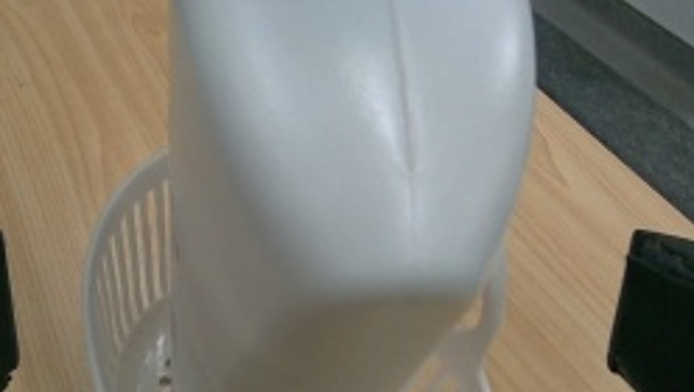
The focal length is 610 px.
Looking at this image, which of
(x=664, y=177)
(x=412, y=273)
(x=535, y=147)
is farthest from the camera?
(x=664, y=177)

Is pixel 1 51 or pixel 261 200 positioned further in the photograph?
pixel 1 51

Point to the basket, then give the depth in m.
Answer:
(132,256), 0.202 m

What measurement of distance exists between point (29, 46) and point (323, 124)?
0.348 metres

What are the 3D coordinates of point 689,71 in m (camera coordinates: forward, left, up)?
(1.527, -0.775, 0.284)

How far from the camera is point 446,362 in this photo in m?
0.177

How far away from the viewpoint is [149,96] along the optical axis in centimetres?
34.1

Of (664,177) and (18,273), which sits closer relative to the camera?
(18,273)

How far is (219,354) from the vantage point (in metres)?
0.104

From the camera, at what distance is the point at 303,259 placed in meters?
0.069

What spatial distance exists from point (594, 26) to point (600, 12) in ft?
0.159

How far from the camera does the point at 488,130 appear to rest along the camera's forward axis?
0.072 metres

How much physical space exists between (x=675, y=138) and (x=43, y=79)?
1.368m

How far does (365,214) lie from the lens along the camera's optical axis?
0.067 meters

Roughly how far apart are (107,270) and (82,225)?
114 mm

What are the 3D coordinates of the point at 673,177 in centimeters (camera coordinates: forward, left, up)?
(131.8, -64.1, 3.5)

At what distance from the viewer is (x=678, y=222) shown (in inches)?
14.21

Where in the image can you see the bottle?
(351,172)

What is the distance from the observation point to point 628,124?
139.8cm
